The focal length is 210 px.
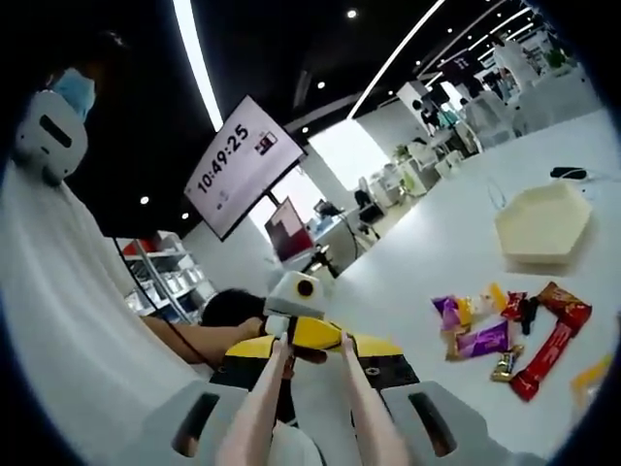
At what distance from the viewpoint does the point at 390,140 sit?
187.65 inches

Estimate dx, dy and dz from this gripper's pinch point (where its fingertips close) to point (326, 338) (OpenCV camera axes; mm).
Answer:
(-2, 19, 16)

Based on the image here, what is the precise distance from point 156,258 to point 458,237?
280.6 centimetres

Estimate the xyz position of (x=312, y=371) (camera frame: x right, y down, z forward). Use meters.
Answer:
(-0.003, 0.252, 0.338)

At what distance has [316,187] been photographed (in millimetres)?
4720

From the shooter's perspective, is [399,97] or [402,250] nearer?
[402,250]

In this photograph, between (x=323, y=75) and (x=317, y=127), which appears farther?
(x=317, y=127)

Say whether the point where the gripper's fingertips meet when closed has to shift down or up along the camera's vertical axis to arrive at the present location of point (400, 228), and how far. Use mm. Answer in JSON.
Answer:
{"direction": "up", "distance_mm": 99}

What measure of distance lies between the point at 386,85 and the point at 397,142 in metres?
1.739

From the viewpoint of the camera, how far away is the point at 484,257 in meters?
0.271

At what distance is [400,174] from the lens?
12.315 ft

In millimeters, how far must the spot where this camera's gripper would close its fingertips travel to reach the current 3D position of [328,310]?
436

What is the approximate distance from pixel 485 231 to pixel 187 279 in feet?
9.646

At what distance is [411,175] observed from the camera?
3470 millimetres

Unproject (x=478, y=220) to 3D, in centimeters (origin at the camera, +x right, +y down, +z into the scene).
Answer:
(38.4, -4.6, 36.5)

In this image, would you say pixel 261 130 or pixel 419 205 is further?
pixel 419 205

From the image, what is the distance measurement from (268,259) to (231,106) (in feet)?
9.788

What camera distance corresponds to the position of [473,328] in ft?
0.614

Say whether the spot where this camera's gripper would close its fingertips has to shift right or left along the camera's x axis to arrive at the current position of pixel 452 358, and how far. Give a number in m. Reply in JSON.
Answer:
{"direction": "right", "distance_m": 0.157}

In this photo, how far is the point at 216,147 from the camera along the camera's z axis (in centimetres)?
74.1

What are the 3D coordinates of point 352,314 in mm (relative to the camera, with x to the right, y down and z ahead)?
(87, 168, 442)

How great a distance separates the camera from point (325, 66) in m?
2.715

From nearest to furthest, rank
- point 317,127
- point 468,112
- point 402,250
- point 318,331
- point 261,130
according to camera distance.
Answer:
point 318,331
point 402,250
point 261,130
point 468,112
point 317,127

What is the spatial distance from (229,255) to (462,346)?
438.5 centimetres

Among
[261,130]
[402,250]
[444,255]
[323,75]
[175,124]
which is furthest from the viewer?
[323,75]

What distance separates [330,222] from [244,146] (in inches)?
77.93

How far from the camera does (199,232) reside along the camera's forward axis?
4.068m
